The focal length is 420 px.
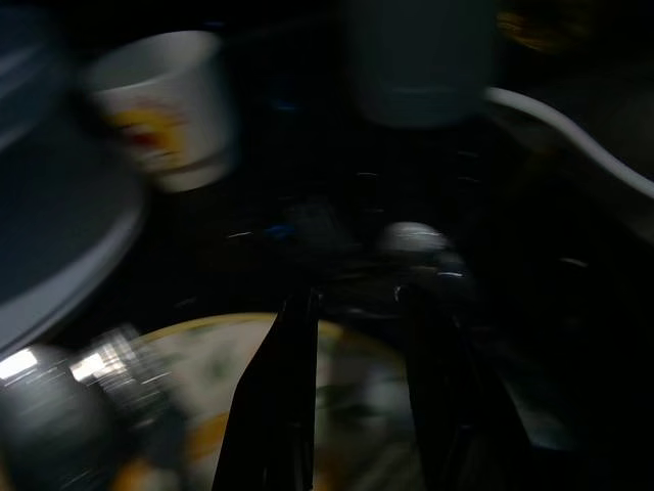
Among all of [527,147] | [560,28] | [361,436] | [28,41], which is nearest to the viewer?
[361,436]

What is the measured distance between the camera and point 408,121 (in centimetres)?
28.6

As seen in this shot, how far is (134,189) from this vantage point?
0.264 meters

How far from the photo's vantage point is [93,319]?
21.2 centimetres

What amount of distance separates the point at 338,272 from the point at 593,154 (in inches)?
8.35

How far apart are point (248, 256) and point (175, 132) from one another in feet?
0.289

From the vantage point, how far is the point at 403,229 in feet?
0.706

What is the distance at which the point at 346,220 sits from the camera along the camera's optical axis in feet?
0.752

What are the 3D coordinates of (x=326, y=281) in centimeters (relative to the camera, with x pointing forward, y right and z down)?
(19.4, -0.1, 1.8)

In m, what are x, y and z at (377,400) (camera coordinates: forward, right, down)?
(0.148, 0.017, 0.056)

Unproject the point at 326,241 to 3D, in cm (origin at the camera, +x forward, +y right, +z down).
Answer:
(21.7, -0.1, 0.0)

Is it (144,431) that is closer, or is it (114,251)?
(144,431)

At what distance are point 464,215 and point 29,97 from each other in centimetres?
22.0

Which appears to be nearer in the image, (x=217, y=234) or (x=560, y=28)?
(x=217, y=234)

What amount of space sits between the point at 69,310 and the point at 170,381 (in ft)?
0.296

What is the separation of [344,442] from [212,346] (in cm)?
6.5

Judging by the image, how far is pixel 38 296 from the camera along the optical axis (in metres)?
0.212

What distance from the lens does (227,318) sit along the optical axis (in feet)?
0.572

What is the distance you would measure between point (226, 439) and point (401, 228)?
165 mm

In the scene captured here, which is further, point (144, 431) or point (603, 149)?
point (603, 149)

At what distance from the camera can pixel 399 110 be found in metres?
0.280

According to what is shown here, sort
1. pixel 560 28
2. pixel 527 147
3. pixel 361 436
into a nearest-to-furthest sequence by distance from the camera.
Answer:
pixel 361 436
pixel 527 147
pixel 560 28

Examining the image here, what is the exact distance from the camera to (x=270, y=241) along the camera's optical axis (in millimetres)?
227
